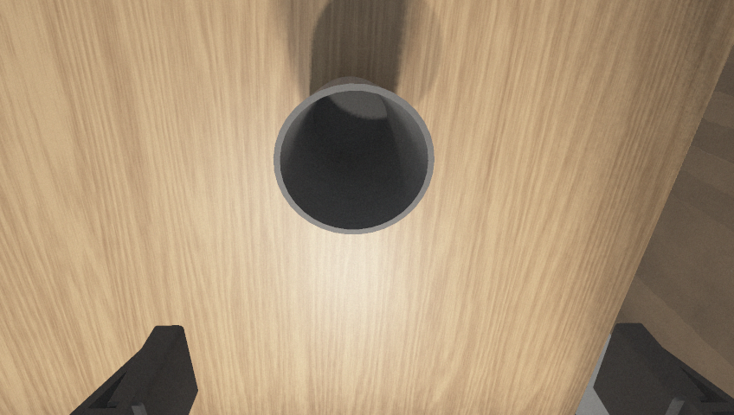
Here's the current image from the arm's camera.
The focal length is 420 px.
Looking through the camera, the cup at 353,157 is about 10.9 inches away.
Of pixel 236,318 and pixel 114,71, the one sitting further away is pixel 236,318.
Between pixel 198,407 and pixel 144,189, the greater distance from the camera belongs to pixel 198,407.
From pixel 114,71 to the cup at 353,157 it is 5.9 inches.
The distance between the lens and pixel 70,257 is 12.0 inches.
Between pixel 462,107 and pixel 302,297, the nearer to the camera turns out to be pixel 462,107.
